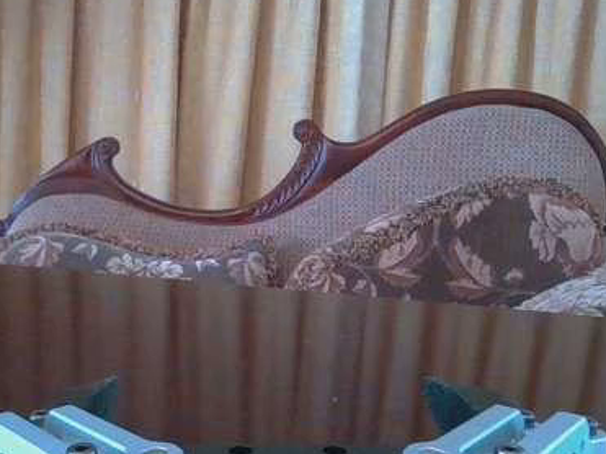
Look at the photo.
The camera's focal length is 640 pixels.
Q1. Estimate the camera's range to the surface at (559,165).
A: 9 ft
B: 5 ft
C: 13 ft
A1. B

Q2. what is distance between the surface at (214,170) and the surface at (559,165)
A: 7 ft
B: 2 ft
C: 4 ft
D: 12 ft
A2. C

Q3. Is it the surface at (476,368) or the surface at (605,90) that's closer to the camera?
A: the surface at (476,368)
B: the surface at (605,90)
A3. A

Q4. how far the surface at (551,288) from the surface at (463,54)
A: 4 ft
B: 6 ft
A4. A

Q5. The surface at (214,170) and the surface at (240,252): which of them is farther from the lens?
A: the surface at (240,252)
B: the surface at (214,170)
A5. B

